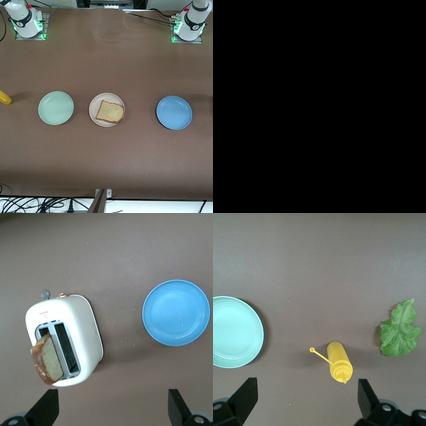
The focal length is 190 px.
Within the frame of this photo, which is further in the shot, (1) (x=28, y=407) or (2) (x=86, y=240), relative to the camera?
(1) (x=28, y=407)

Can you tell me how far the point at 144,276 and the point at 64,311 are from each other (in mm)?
266

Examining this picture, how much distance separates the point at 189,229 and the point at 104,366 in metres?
0.498

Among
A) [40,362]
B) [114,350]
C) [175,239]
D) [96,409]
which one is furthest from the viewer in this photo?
[96,409]

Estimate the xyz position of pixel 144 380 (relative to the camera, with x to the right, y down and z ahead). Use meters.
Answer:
(0.127, 0.205, 0.612)

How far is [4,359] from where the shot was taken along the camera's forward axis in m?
0.695

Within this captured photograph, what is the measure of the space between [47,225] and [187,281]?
45.3cm

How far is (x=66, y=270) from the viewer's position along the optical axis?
59.9 centimetres

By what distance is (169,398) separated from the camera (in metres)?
0.142

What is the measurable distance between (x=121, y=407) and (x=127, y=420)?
5.2 centimetres

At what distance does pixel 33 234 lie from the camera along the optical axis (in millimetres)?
600

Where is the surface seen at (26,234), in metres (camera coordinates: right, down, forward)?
(-0.245, -0.263, 0.604)

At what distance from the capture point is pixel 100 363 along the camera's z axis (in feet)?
2.069

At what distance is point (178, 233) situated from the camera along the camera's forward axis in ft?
1.705

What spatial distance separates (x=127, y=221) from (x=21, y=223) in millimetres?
324

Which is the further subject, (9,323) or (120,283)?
(9,323)

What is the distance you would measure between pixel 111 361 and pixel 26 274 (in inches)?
15.59

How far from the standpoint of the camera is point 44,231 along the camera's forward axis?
59.2 centimetres

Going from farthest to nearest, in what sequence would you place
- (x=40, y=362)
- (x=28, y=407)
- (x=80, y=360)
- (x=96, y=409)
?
1. (x=28, y=407)
2. (x=96, y=409)
3. (x=80, y=360)
4. (x=40, y=362)

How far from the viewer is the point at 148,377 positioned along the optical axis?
0.608m

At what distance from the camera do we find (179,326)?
0.555m

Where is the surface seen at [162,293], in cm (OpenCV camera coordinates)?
(17.0, -7.7, 54.6)
